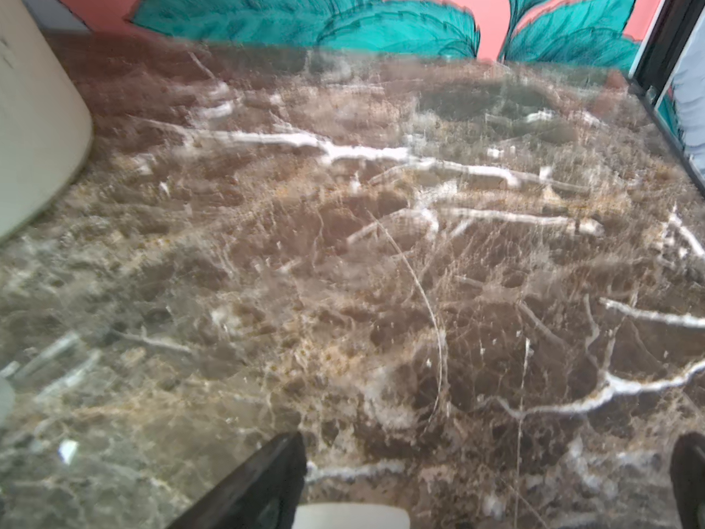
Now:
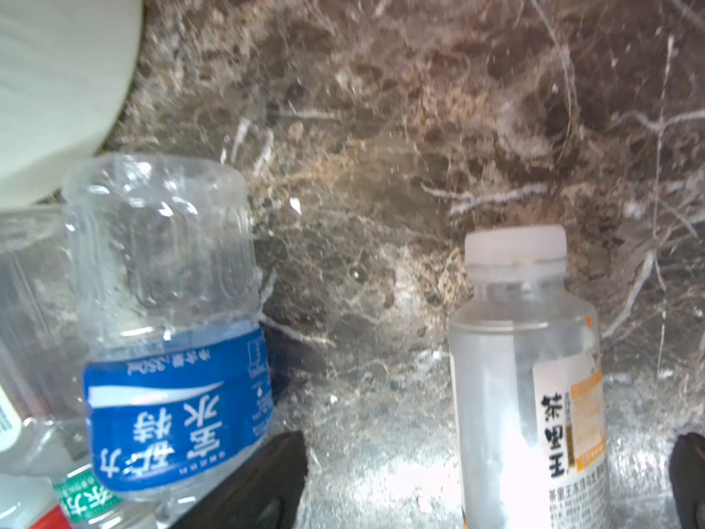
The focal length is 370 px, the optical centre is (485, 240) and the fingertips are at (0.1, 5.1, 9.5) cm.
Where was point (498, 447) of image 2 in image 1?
out of view
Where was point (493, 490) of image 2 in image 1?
out of view
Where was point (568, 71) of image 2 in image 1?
[442, 350]
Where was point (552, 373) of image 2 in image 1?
out of view
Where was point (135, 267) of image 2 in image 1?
out of view
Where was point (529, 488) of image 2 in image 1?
out of view
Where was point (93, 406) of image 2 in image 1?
out of view
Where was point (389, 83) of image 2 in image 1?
[267, 329]
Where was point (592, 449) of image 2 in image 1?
out of view
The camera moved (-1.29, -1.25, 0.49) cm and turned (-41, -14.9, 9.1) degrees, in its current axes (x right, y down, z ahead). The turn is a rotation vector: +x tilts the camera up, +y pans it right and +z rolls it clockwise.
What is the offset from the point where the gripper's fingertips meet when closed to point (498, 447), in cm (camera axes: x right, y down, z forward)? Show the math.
Match in image 1: out of view, so can't triangulate
Depth by eye ≈ 12.7 cm
Right of the camera ≈ 0.4 cm
Down from the camera ≈ 6.6 cm
Offset = (right, down, depth) − fingertips = (0.4, 6.6, 12.7) − (0.1, 5.1, 9.5) = (0.3, 1.5, 3.2) cm
Would the fingertips close on that exact spot? no
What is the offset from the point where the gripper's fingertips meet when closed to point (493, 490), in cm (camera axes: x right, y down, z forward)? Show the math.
Match in image 1: out of view, so can't triangulate
Depth by eye ≈ 12.8 cm
Right of the camera ≈ 0.3 cm
Down from the camera ≈ 8.1 cm
Offset = (right, down, depth) − fingertips = (0.3, 8.1, 12.8) − (0.1, 5.1, 9.5) = (0.2, 3.0, 3.3) cm
Would the fingertips close on that exact spot? no
